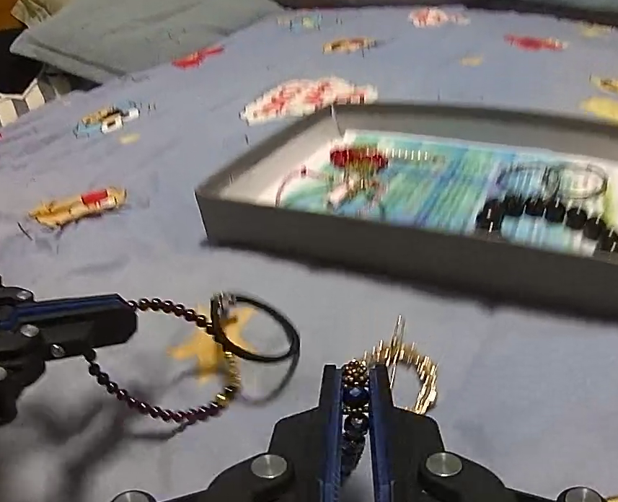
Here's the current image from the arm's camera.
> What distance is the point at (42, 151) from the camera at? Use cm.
56.8 cm
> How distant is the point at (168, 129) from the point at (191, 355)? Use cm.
37.1 cm
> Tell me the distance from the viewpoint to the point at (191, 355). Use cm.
21.8 cm
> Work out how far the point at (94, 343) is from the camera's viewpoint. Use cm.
16.4 cm
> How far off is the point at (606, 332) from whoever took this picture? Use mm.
163 mm
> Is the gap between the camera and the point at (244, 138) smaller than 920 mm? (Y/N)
Y
